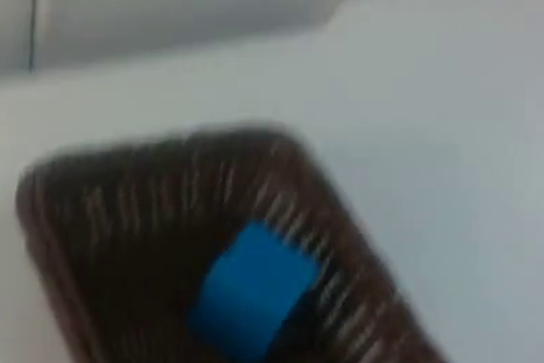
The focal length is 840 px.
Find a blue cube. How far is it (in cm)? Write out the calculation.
Location: (251, 291)
Opposite edges: (214, 344), (285, 242)
Size in the image = sqrt((285 - 214)**2 + (344 - 242)**2) = 124 px
True size ~ 7.2 cm
Distance from the camera = focal length * true size / size in the image = 840 * 7.2 / 124 = 48.8 cm
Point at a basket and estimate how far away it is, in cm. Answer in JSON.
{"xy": [84, 316], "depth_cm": 42.3}
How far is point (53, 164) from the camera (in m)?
0.48
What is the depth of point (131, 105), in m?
0.62
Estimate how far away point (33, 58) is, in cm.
64.0
